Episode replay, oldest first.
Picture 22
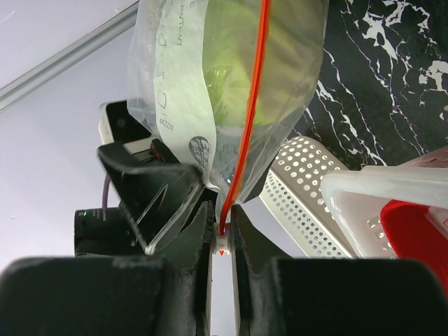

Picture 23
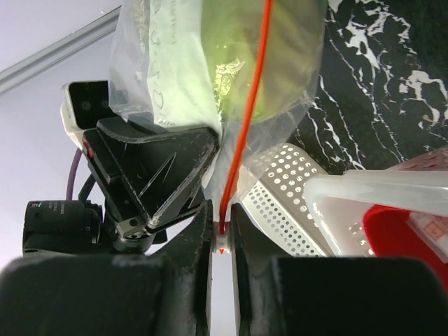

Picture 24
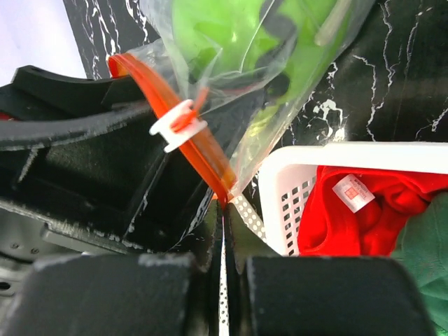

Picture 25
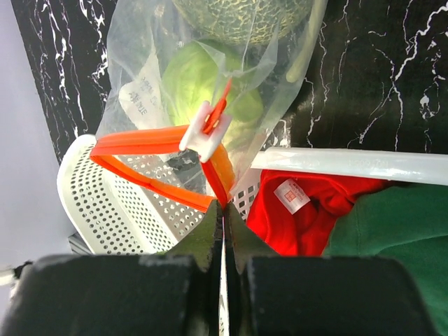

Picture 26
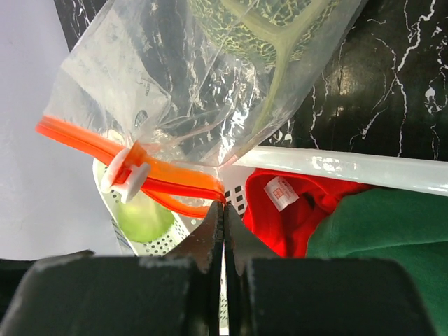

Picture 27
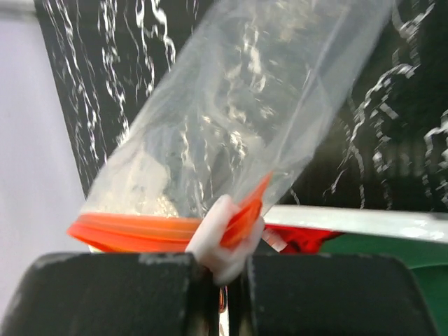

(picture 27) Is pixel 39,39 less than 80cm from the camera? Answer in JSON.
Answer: {"value": true}
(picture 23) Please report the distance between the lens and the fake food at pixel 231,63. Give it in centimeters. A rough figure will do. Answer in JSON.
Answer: {"value_cm": 14}
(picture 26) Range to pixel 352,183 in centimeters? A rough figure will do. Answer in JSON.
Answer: {"value_cm": 18}
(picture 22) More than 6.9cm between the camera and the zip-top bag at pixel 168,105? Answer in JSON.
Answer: {"value": true}
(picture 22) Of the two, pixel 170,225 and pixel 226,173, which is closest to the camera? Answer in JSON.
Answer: {"value": "pixel 226,173"}
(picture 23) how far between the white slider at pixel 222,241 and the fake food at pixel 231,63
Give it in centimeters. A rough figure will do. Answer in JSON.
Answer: {"value_cm": 9}
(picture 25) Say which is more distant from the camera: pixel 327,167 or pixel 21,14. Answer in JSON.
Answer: {"value": "pixel 21,14"}
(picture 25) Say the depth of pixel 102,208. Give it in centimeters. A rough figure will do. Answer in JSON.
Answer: {"value_cm": 52}
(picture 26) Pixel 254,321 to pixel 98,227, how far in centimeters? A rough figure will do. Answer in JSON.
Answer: {"value_cm": 91}
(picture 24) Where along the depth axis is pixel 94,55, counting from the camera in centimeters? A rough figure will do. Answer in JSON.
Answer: {"value_cm": 53}
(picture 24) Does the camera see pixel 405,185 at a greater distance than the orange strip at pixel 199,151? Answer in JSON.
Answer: {"value": true}
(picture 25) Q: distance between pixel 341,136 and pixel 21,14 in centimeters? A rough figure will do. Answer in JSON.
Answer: {"value_cm": 59}
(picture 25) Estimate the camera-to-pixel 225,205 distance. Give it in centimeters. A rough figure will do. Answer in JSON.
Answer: {"value_cm": 14}
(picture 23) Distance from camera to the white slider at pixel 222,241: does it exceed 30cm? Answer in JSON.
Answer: {"value": false}
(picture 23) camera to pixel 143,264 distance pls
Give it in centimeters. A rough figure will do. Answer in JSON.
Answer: {"value_cm": 4}
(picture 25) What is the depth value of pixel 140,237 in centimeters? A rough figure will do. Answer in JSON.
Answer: {"value_cm": 54}
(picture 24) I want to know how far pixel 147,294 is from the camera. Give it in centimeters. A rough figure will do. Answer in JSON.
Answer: {"value_cm": 3}
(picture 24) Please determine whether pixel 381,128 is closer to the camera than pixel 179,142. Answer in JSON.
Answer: {"value": false}
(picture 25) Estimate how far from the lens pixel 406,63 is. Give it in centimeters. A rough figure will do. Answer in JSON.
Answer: {"value_cm": 22}
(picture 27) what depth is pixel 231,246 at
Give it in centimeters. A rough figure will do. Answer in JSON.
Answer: {"value_cm": 9}
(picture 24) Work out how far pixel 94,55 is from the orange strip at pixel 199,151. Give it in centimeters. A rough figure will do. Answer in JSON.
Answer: {"value_cm": 53}
